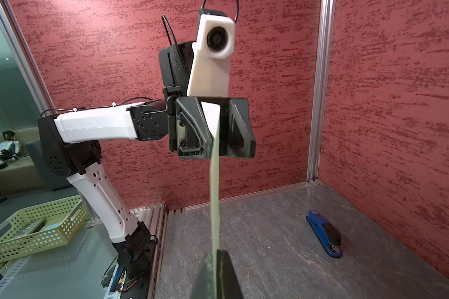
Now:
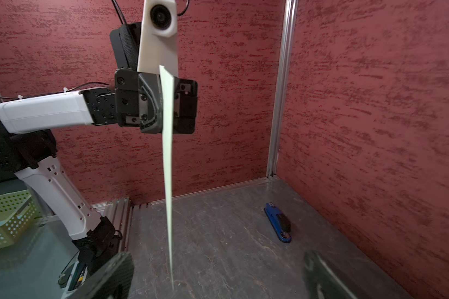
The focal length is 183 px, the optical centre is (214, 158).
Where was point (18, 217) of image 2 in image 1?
[71, 220]
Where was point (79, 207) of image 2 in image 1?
[119, 211]
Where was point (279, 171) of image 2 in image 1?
[322, 174]
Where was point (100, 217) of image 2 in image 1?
[138, 222]
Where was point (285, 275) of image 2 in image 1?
[337, 297]
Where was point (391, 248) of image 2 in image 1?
out of view
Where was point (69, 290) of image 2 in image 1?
[111, 291]
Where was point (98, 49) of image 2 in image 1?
[133, 62]
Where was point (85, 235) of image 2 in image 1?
[123, 239]
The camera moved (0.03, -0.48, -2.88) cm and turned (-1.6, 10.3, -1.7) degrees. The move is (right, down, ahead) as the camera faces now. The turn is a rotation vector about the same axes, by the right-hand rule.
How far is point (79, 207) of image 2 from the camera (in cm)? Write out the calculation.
In image 1: (119, 211)
Lens distortion: small
Corrected for the turn = (119, 211) rotated by (1.6, -10.3, 1.7) degrees = (72, 208)
Parallax in x = 72 - 79 = -7 px, too small to triangulate
Depth ~ 45.3 cm
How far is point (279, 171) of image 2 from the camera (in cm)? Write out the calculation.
In image 1: (322, 174)
Lens distortion: small
Corrected for the turn = (322, 174) rotated by (1.6, -10.3, 1.7) degrees = (281, 170)
Parallax in x = 281 - 279 = 2 px, too small to triangulate
Depth ~ 96.4 cm
